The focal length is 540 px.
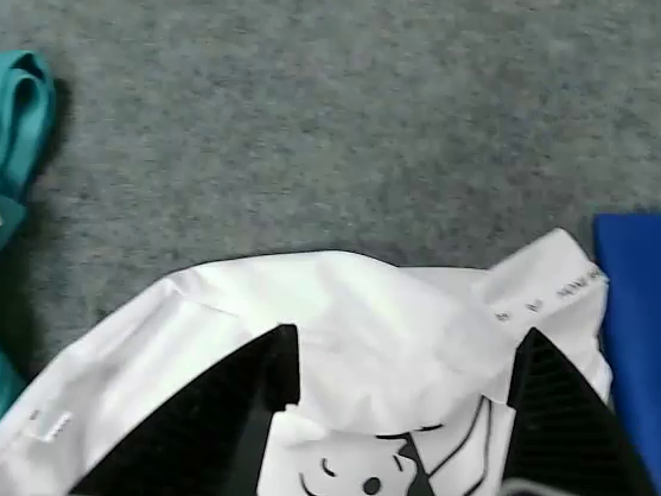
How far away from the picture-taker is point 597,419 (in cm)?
9.5

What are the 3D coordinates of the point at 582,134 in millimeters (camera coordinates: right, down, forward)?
(140, -63, 305)

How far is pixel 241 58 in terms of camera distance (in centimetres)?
28.2

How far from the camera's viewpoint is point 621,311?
0.283 meters

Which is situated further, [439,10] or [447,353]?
[439,10]

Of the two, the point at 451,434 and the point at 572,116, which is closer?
the point at 451,434

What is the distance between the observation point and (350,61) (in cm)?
29.0

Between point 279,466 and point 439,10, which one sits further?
point 439,10

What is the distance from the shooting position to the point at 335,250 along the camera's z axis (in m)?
0.258

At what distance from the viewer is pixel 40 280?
0.863ft

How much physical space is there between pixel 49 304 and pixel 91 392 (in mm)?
54

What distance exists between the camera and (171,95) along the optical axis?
27.7cm

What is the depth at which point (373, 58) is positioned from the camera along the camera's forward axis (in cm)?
29.1

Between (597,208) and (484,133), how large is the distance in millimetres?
75

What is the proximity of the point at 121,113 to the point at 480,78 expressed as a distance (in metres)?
0.191

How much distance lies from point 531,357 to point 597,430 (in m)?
0.024

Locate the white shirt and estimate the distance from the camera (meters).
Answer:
(356, 331), 0.247 meters

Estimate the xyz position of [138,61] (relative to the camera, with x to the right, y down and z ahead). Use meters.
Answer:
(-0.098, -0.095, 0.276)
